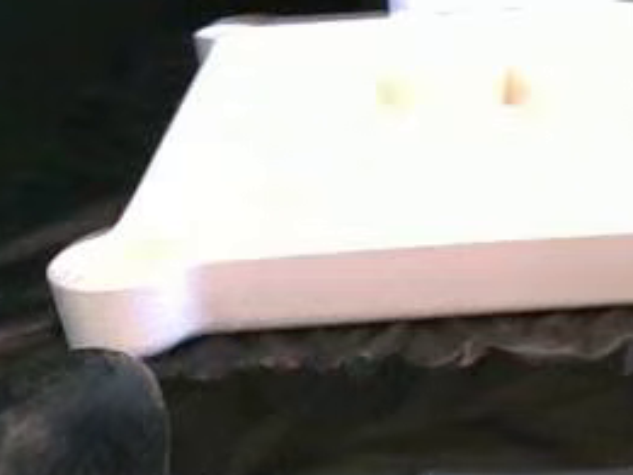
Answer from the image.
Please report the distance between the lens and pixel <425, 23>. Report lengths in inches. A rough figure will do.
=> 33 inches.
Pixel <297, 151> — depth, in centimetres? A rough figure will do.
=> 55 centimetres.
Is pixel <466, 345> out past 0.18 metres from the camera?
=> Yes.
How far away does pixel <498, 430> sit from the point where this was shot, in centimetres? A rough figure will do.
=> 41 centimetres.
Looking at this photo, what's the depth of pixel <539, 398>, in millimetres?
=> 405 millimetres.
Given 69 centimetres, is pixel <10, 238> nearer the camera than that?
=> Yes.
